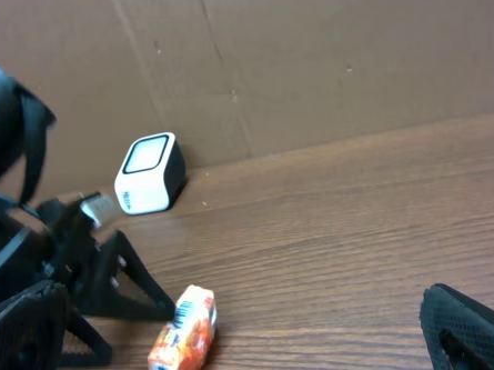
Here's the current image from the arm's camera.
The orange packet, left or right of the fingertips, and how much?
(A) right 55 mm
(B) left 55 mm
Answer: B
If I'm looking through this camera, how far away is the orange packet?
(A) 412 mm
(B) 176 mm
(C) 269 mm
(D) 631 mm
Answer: C
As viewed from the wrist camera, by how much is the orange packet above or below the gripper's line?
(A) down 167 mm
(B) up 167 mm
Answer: A
